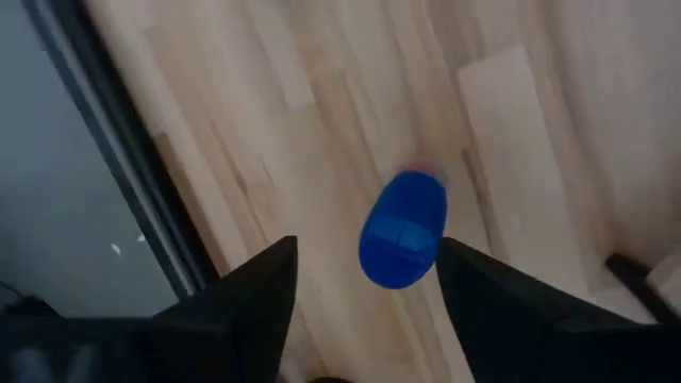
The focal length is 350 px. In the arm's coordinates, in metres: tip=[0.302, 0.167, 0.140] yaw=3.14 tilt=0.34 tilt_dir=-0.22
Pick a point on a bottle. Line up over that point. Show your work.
Bottle: at (402, 229)
Spot straight below the gripper: (409, 197)
Offset right in the picture ≈ -0.001 m
Offset up in the picture ≈ -0.013 m
Picture right, in the arm's axes = (cos(yaw), sin(yaw)) = (cos(3.14), sin(3.14)) = (-1.000, 0.002)
Picture up, in the arm's axes = (-sin(yaw), cos(yaw)) = (-0.002, -1.000)
Move = offset right · picture right + offset up · picture up = -0.001 · (-1.000, 0.002) + (-0.013) · (-0.002, -1.000) = (0.001, 0.013) m
New position = tip + move = (0.302, 0.167) + (0.001, 0.013) = (0.303, 0.180) m
Distance to move = √(0.001² + 0.013²) = 0.013 m
Lined up before moving (within 0.02 m)? 0.013 < 0.02, so yes
